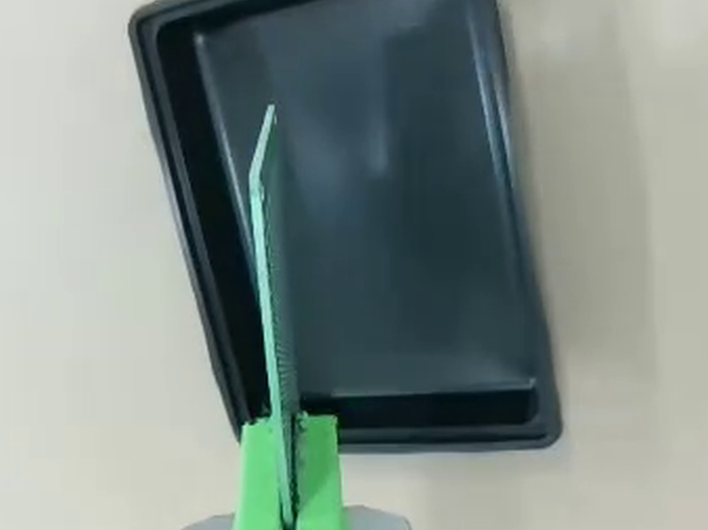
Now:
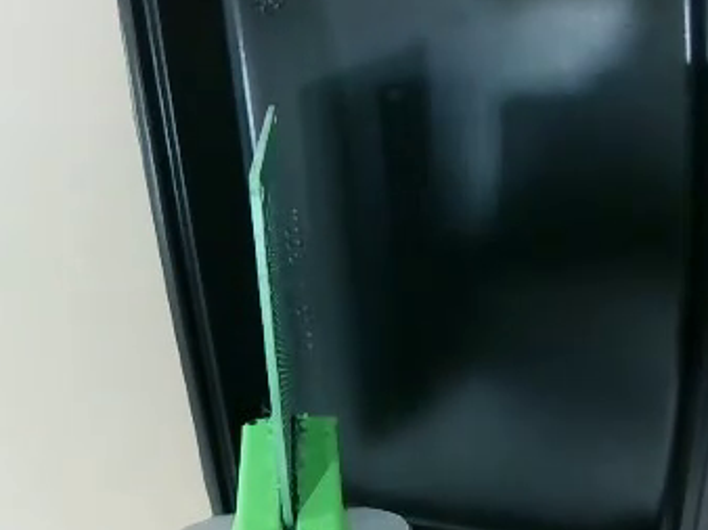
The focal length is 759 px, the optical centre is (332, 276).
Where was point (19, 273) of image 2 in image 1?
[62, 270]
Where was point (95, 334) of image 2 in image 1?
[122, 304]
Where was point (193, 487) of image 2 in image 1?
[203, 413]
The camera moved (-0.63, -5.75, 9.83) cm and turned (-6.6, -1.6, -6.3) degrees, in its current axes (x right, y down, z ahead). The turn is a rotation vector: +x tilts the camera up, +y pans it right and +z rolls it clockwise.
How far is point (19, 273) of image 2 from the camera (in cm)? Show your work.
In image 1: (62, 270)
Lens distortion: too large to triangulate
Depth by eye ≈ 26.3 cm
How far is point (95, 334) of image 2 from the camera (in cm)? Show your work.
In image 1: (122, 304)
Lens distortion: too large to triangulate
Depth by eye ≈ 25.5 cm
